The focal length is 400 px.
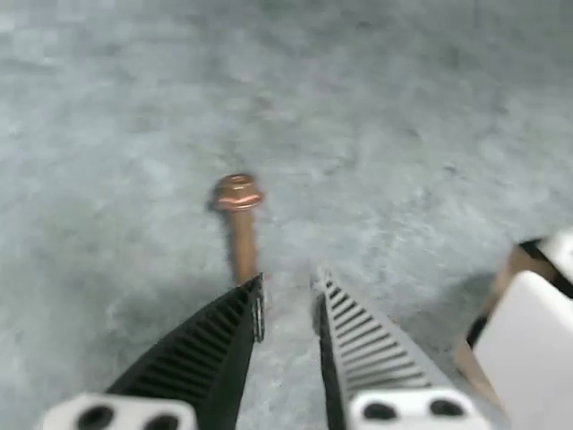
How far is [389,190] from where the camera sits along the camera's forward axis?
0.533 ft

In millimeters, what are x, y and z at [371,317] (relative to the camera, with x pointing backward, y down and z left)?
(-100, 26, -21)

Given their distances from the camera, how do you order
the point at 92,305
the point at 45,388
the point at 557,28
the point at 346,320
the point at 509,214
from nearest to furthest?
the point at 346,320 < the point at 557,28 < the point at 509,214 < the point at 92,305 < the point at 45,388

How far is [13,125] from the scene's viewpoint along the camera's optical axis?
0.542 feet

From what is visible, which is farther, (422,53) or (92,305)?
(92,305)

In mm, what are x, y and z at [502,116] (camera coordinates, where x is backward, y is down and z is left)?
(-149, -36, -79)

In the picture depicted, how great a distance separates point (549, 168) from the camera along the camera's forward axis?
15.5cm

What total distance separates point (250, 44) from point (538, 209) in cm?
12.9

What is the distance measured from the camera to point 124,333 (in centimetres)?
19.8

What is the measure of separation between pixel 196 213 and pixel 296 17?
3.39 inches

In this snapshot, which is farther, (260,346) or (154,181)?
(260,346)

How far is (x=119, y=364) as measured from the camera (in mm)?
205

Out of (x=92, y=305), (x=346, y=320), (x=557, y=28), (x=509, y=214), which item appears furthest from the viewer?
(x=92, y=305)

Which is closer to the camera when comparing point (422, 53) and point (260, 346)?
point (422, 53)

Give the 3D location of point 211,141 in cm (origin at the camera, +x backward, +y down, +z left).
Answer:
(-16.1, -2.9, 3.0)

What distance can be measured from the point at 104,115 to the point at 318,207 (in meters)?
0.093

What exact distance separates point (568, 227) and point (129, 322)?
7.77 inches

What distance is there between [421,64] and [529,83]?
3.9 centimetres

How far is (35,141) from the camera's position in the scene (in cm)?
16.7

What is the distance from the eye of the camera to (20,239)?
0.183 m

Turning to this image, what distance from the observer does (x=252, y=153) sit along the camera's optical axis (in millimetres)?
161

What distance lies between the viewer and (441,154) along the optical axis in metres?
0.156
